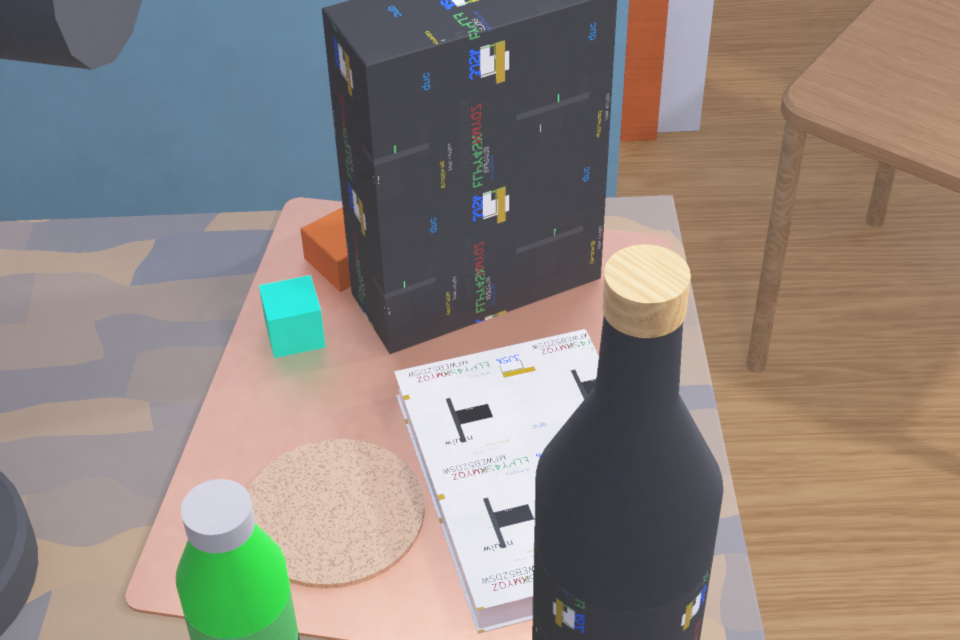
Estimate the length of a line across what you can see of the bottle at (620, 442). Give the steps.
Actual size ≈ 6.2 cm
Opposite edges: (550, 441), (707, 445)
Size in the image = √((707 − 550)² + (445 − 441)²) = 157 px
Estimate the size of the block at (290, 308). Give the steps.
Actual size ≈ 4.5 cm
Opposite edges: (285, 280), (300, 352)
Size in the image = √((300 − 285)² + (352 − 280)²) = 74 px
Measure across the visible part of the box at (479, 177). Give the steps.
Actual size ≈ 16.0 cm
Opposite edges: (339, 177), (606, 177)
Size in the image = 606 − 339 = 267 px
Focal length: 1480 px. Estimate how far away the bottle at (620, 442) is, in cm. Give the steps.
Distance = focal length × actual size / size in the image = 1480 × 6.2 / 157 = 58.4 cm
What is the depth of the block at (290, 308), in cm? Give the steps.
Distance = focal length × actual size / size in the image = 1480 × 4.5 / 74 = 90.0 cm
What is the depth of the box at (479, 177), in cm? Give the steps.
Distance = focal length × actual size / size in the image = 1480 × 16.0 / 267 = 88.7 cm
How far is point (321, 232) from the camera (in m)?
0.95
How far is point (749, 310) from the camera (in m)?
2.17
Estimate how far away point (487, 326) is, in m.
0.93
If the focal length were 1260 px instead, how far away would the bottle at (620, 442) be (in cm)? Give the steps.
Distance = focal length × actual size / size in the image = 1260 × 6.2 / 157 = 49.8 cm
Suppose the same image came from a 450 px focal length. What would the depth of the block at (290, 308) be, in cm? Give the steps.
Distance = focal length × actual size / size in the image = 450 × 4.5 / 74 = 27.4 cm
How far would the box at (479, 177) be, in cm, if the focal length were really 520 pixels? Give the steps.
Distance = focal length × actual size / size in the image = 520 × 16.0 / 267 = 31.2 cm
